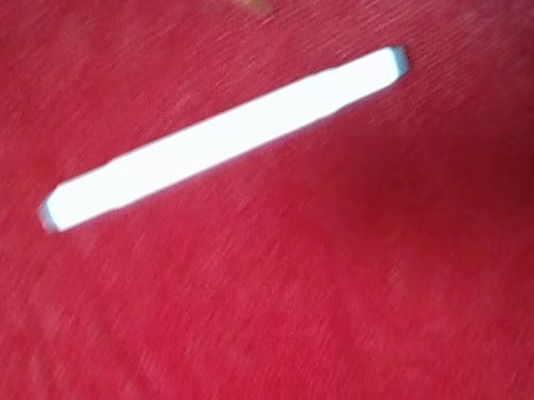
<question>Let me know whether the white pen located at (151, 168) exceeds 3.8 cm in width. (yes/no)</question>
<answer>No.</answer>
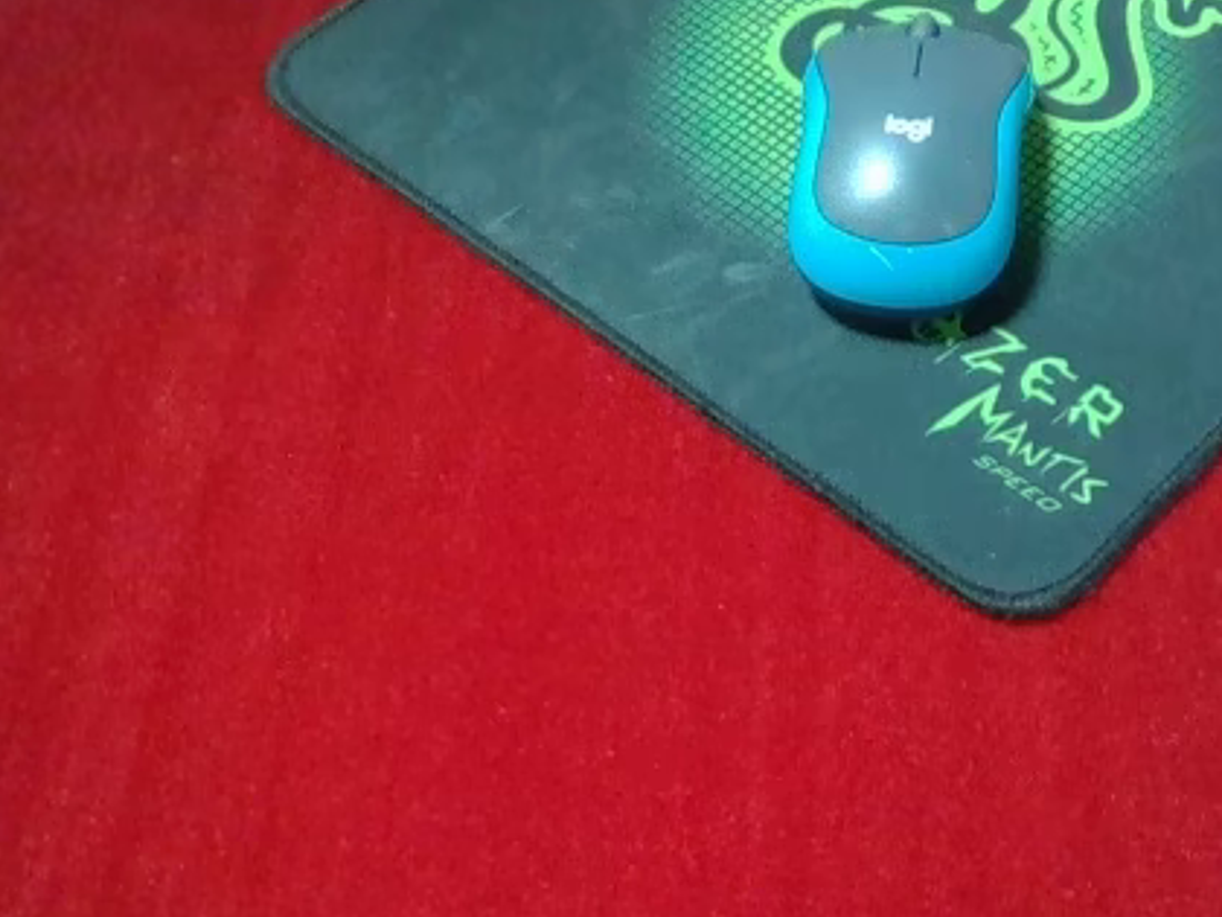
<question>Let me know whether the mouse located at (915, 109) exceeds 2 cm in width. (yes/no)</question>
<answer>Yes.</answer>
